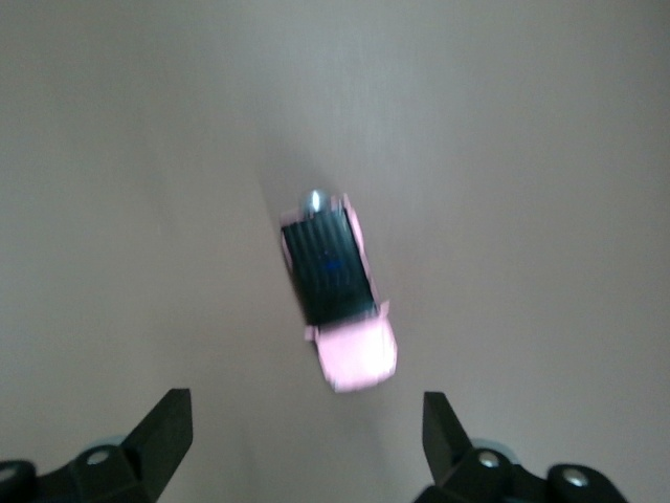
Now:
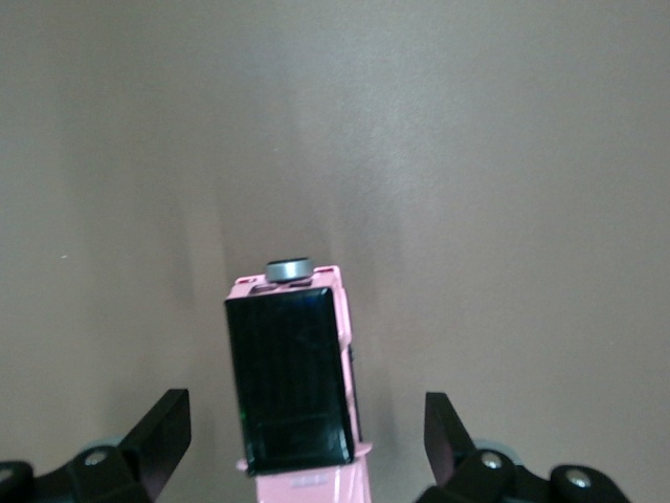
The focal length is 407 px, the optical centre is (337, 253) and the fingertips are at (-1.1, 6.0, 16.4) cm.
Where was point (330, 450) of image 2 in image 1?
[362, 308]
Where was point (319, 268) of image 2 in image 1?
[334, 196]
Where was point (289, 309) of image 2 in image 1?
[322, 224]
